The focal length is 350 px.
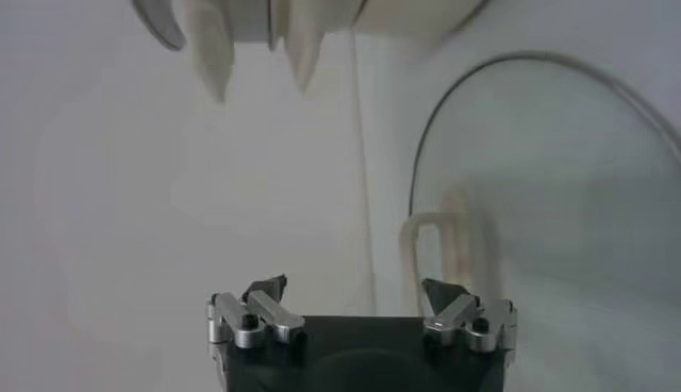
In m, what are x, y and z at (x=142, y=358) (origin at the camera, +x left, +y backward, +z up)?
(0.299, -0.516, -0.239)

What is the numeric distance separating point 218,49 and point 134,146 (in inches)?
15.56

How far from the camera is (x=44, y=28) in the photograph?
491 millimetres

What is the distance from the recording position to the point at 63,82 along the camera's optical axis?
495mm

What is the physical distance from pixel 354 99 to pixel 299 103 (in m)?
0.09

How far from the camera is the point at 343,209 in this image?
0.56 meters

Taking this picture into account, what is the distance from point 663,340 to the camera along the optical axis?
0.15 meters

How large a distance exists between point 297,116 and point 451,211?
322 mm

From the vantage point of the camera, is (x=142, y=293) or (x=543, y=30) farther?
(x=142, y=293)

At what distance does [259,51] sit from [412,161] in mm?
318

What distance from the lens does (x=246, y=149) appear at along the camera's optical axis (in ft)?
1.76

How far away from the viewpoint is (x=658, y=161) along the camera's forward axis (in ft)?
0.48

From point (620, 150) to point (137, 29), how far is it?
0.60 meters

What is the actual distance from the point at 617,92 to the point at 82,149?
60.6 cm

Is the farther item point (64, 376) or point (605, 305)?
point (64, 376)

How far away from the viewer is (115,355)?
1.675 ft

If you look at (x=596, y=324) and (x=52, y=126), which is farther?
(x=52, y=126)

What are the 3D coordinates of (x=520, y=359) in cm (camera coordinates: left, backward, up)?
(-12.5, -24.3, -11.3)

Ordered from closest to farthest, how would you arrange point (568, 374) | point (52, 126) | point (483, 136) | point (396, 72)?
point (568, 374), point (483, 136), point (396, 72), point (52, 126)

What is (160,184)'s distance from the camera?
1.697 ft

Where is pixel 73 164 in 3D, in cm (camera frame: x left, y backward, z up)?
(38.6, -49.8, 4.7)

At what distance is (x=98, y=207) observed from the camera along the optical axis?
0.50 metres

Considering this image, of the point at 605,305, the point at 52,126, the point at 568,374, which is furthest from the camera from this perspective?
the point at 52,126
